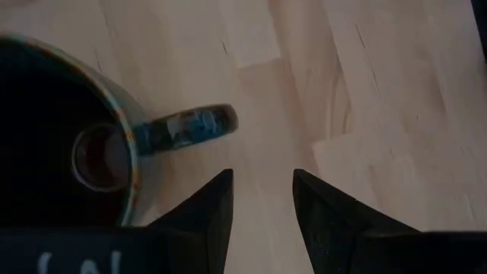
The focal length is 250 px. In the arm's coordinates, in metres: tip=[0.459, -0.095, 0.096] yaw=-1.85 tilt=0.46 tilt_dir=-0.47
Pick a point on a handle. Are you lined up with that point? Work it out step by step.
Handle: pixel (186, 127)
Spot straight below the gripper: (246, 174)
Gap right in the picture ≈ -0.034 m
Gap up in the picture ≈ 0.022 m
Picture right, in the arm's axes = (cos(yaw), sin(yaw)) = (cos(-1.85), sin(-1.85)) = (-0.276, -0.961)
Picture up, in the arm's axes = (-sin(yaw), cos(yaw)) = (0.961, -0.276)
Move = gap right × picture right + gap up × picture up = -0.034 × (-0.276, -0.961) + 0.022 × (0.961, -0.276) = (0.031, 0.027) m
Target = tip + move = (0.459, -0.095) + (0.031, 0.027) = (0.490, -0.068) m
Length of the move = √(0.031² + 0.027²) = 0.041 m
Lined up (within 0.02 m)? 0.041 ≥ 0.02, so no
